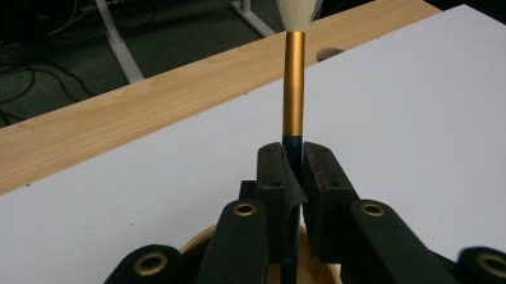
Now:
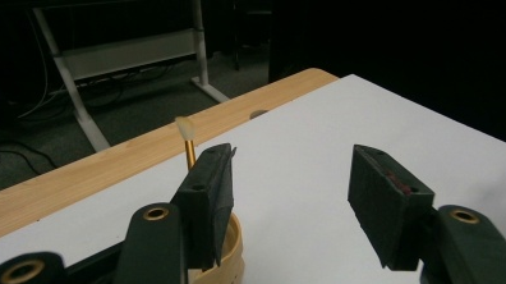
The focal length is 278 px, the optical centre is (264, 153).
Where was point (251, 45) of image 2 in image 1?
out of view
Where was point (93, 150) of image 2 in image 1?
[125, 77]
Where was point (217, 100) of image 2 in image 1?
[260, 32]
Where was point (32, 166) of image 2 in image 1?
[65, 89]
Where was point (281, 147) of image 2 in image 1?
[365, 107]
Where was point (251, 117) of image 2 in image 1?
[318, 57]
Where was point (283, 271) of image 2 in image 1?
out of view
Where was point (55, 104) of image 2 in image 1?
[86, 22]
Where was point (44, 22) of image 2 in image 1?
out of view
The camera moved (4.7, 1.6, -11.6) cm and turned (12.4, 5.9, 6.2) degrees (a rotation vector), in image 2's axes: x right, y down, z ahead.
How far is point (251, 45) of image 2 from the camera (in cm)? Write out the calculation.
In image 1: out of view, so can't triangulate
Estimated depth ~ 242.4 cm
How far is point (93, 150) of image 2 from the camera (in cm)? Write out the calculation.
In image 1: (125, 77)
Lens distortion: small
With the camera's turn undone = (125, 77) rotated by (-12.4, -5.9, -6.2) degrees = (88, 154)
Parallax in x = 88 - 93 = -5 px, too small to triangulate
Estimated depth ~ 140.6 cm
